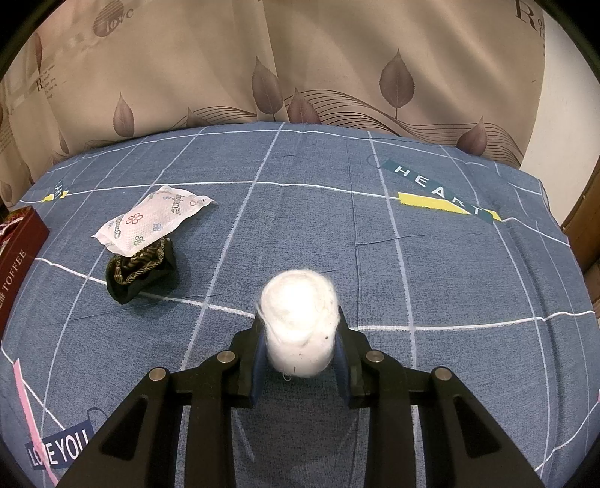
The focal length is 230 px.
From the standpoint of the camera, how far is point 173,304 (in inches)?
5.02

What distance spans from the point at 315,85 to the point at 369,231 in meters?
0.21

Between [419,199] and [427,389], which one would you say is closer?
[427,389]

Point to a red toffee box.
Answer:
(15, 259)

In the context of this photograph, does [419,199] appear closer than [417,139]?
Yes

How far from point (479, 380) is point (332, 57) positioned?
338 mm

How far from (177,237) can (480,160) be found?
0.43 m

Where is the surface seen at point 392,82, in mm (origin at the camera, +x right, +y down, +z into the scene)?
(121, -221, 219)

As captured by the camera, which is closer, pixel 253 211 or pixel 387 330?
pixel 387 330

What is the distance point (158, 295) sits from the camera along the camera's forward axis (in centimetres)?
13.1

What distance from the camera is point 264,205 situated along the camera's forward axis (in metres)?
0.18

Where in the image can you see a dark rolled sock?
[139, 270]

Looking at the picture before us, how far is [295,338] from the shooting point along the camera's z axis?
0.302 ft

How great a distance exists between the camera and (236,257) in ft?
0.49

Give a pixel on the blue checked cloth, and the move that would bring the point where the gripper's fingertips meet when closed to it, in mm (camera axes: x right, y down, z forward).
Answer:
[450, 270], offset (107, -25, 10)

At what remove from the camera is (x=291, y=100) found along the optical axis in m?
0.25

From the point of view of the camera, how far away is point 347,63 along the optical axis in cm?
20.8

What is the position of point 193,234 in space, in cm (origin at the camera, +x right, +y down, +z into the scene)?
(-8.0, -1.6, 16.5)

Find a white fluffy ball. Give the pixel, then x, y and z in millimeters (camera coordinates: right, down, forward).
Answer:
[298,323], at (0, 29, 95)

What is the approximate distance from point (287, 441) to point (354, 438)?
3.2cm

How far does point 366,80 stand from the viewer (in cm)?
22.4
